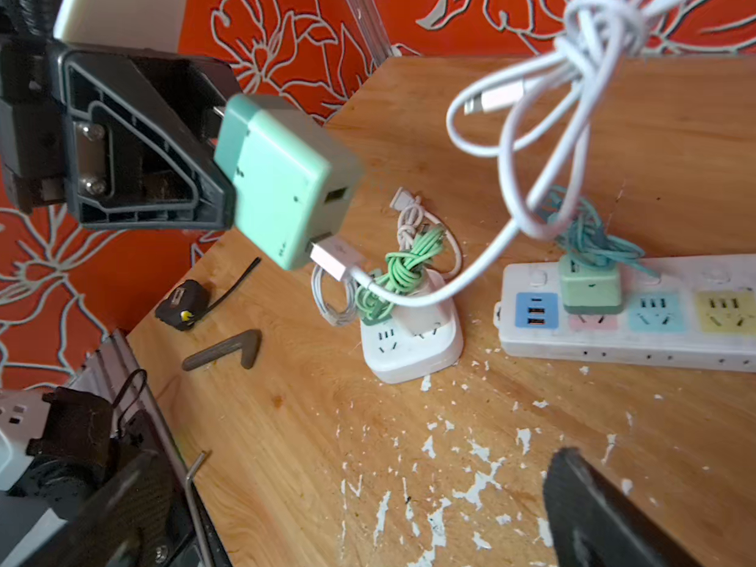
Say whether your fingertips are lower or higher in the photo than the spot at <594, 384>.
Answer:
Lower.
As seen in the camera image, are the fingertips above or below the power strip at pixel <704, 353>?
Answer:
Below.
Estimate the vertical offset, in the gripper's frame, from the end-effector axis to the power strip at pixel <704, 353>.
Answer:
11.1cm down.
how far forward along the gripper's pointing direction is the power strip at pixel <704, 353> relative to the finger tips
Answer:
Approximately 15.7cm.
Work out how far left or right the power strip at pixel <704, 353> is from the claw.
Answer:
24.6cm to the right.
